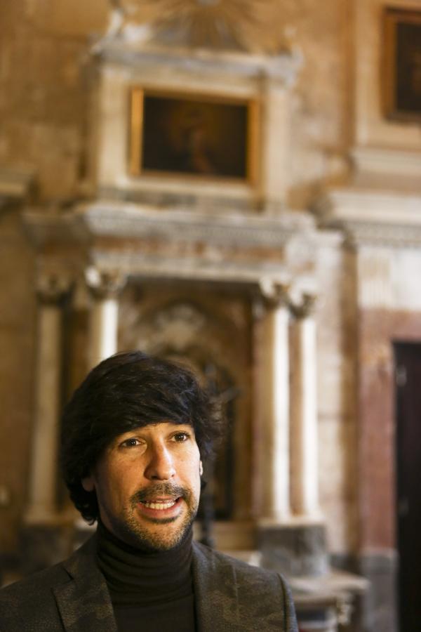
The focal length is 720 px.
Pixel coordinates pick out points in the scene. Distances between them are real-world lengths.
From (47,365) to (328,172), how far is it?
11.1 feet

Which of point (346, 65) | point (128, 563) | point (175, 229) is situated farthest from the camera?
point (346, 65)

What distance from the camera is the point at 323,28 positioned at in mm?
7570

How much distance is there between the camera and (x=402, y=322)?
7.16 meters

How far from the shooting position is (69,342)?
262 inches

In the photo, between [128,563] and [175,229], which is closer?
[128,563]

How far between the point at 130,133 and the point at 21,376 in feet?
8.00

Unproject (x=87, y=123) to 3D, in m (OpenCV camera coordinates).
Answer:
(-1.18, -1.85, 6.91)

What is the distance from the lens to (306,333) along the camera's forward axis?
677cm

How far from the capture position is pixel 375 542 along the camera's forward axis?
684 centimetres

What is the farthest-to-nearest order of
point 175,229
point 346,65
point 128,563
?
point 346,65 > point 175,229 > point 128,563

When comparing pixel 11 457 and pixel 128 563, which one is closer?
pixel 128 563

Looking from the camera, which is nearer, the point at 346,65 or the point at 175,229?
the point at 175,229

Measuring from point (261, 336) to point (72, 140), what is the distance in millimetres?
2613

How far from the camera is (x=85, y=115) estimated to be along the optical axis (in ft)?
22.8

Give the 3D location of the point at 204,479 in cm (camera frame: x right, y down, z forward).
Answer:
(-1, 41, 181)

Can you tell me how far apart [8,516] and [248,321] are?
111 inches

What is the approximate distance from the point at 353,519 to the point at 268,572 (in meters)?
5.56

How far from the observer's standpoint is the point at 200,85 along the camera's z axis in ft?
21.7

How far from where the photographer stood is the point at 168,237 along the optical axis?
6285 millimetres

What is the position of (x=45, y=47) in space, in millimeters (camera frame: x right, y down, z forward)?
(-1602, -2612, 7023)

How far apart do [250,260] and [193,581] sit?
4.92m

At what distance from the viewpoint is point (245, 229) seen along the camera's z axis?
6281mm
